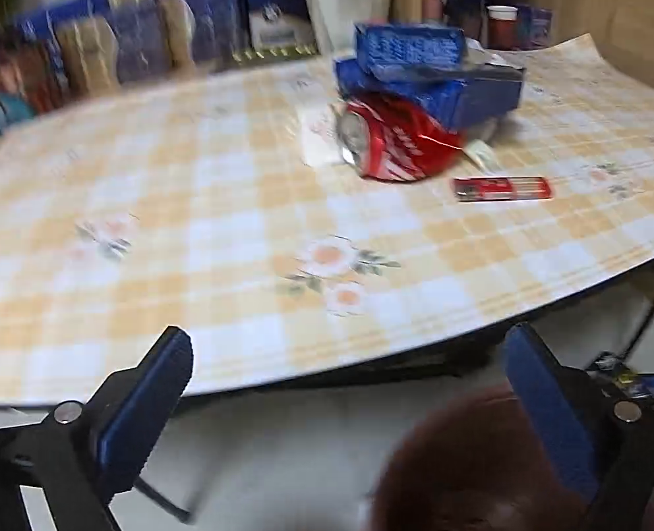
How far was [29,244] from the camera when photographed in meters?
0.280

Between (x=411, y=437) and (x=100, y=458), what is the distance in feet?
0.974

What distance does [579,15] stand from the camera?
0.649 metres

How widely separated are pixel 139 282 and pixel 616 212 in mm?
362

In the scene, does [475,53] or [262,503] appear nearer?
[475,53]

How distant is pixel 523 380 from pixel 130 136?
1.569ft

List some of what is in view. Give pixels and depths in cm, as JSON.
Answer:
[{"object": "red tube", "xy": [504, 189], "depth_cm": 28.7}, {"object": "brown bin", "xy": [454, 501], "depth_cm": 46.0}, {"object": "crushed red can", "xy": [401, 148], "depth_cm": 30.2}]

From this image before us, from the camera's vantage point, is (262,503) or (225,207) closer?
(225,207)

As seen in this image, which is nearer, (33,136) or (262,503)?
(33,136)

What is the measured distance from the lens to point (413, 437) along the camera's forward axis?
0.316m

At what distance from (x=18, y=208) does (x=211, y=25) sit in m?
0.614

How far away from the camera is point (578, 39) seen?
2.208ft

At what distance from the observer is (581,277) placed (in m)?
0.224

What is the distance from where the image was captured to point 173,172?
352mm

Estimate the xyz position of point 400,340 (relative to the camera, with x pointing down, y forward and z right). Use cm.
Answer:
(3.9, 20.4, 3.7)

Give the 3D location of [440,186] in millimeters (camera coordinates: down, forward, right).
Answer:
(-61, 308, 89)

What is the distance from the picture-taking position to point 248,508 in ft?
1.841

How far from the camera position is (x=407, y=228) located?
0.894 ft
